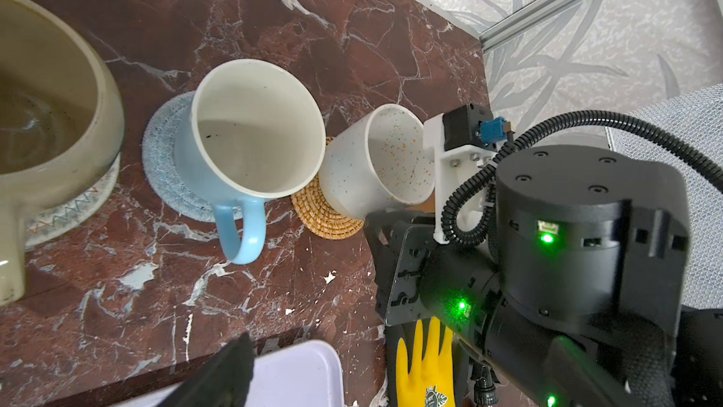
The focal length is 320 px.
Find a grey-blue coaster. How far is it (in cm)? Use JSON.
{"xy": [162, 167], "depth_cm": 24.5}
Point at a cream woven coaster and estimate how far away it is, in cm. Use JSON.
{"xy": [74, 212], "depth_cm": 20.7}
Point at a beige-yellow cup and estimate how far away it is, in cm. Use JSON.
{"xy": [19, 127], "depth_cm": 19.7}
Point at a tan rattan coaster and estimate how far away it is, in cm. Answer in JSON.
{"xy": [325, 217], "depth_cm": 33.7}
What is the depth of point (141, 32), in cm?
25.9
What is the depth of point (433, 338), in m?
0.38
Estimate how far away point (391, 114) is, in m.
0.30
